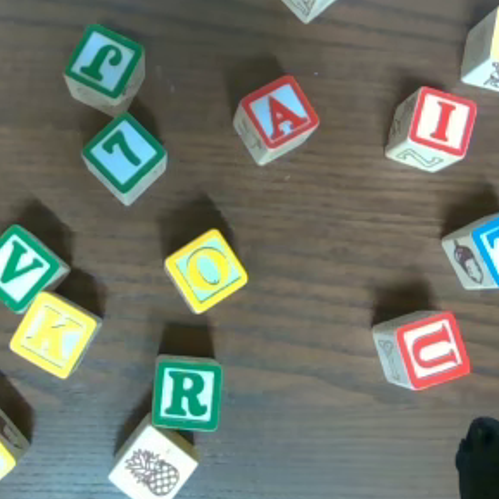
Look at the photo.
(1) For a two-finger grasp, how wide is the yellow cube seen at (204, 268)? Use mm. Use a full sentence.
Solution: The real width of the yellow cube seen at (204, 268) is roughly 30 mm.
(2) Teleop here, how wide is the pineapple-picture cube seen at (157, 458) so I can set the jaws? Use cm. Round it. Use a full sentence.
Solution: The real width of the pineapple-picture cube seen at (157, 458) is roughly 3 cm.
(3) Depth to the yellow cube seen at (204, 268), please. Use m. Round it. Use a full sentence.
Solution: The distance between the lens and the yellow cube seen at (204, 268) is 0.26 m.
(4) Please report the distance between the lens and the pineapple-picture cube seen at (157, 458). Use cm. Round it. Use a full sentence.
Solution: Relative to the camera, the pineapple-picture cube seen at (157, 458) sits at a depth of 25 cm.
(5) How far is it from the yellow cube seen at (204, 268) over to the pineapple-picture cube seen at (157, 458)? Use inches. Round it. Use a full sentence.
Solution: The yellow cube seen at (204, 268) and the pineapple-picture cube seen at (157, 458) are 3 in apart.
